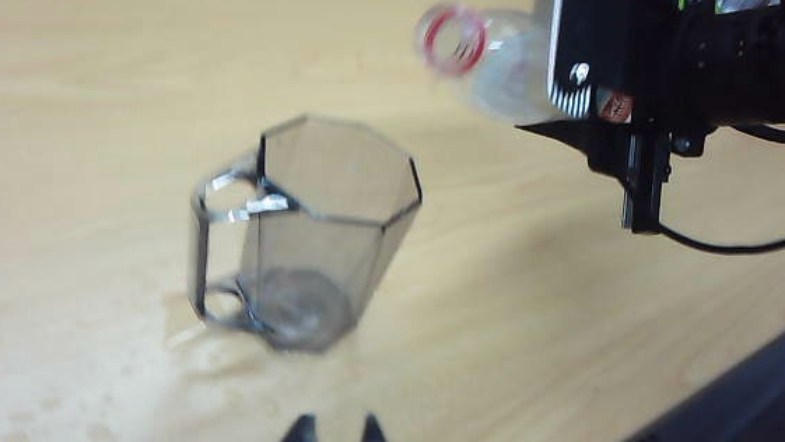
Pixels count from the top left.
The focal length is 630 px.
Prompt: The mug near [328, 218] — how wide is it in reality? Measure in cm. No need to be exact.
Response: 9 centimeters

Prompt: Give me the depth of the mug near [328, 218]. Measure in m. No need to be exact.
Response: 0.27 meters

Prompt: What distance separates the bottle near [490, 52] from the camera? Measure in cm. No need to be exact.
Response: 31 centimeters

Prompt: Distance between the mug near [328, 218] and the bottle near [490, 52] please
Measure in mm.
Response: 119 millimeters

